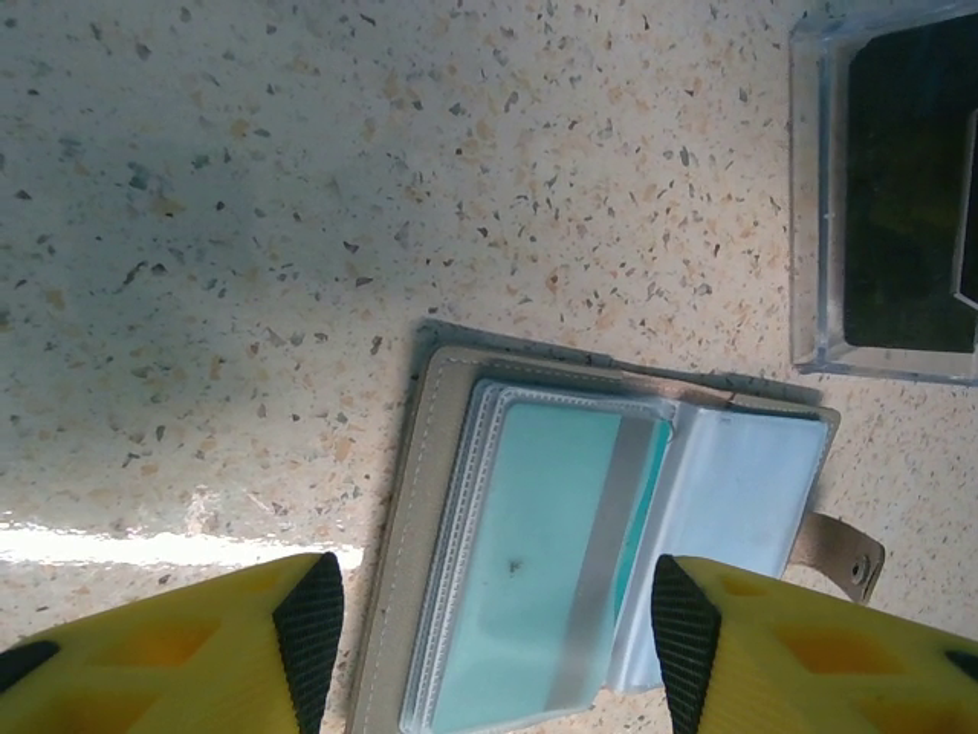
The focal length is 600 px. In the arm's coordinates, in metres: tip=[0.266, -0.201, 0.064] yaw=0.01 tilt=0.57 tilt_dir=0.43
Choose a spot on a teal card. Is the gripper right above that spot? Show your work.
Teal card: at (549, 568)
Spot straight below the gripper: (383, 464)
Gap right in the image ≈ 0.038 m
Gap up in the image ≈ -0.031 m
Image right, in the arm's axes = (cos(yaw), sin(yaw)) = (cos(0.01), sin(0.01)) = (1.000, 0.010)
Image up, in the arm's axes = (-sin(yaw), cos(yaw)) = (-0.010, 1.000)
Move = gap right × image right + gap up × image up = 0.038 × (1.000, 0.010) + (-0.031) × (-0.010, 1.000) = (0.038, -0.031) m
New position = tip + move = (0.266, -0.201) + (0.038, -0.031) = (0.304, -0.232) m
Distance to move = √(0.038² + (-0.031)²) = 0.049 m
Lined up (within 0.02 m)? 0.049 ≥ 0.02, so no
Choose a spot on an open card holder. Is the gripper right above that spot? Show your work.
Open card holder: at (408, 506)
Spot straight below the gripper: (383, 464)
Gap right in the image ≈ 0.004 m
Gap up in the image ≈ -0.009 m
Image right, in the arm's axes = (cos(yaw), sin(yaw)) = (cos(0.01), sin(0.01)) = (1.000, 0.010)
Image up, in the arm's axes = (-sin(yaw), cos(yaw)) = (-0.010, 1.000)
Move = gap right × image right + gap up × image up = 0.004 × (1.000, 0.010) + (-0.009) × (-0.010, 1.000) = (0.004, -0.009) m
New position = tip + move = (0.266, -0.201) + (0.004, -0.009) = (0.270, -0.210) m
Distance to move = √(0.004² + (-0.009)²) = 0.010 m
Lined up (within 0.02 m)? 0.010 < 0.02, so yes
